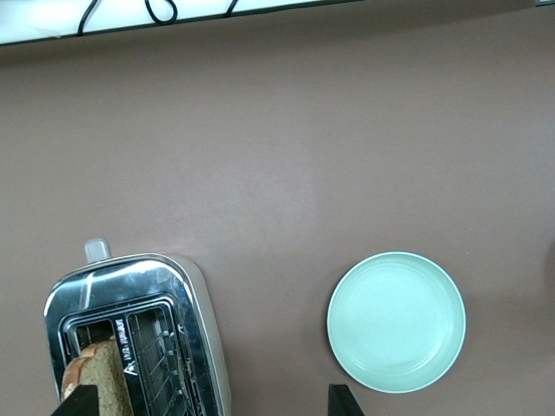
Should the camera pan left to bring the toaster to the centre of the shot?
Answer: yes
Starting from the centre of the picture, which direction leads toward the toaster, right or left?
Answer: left
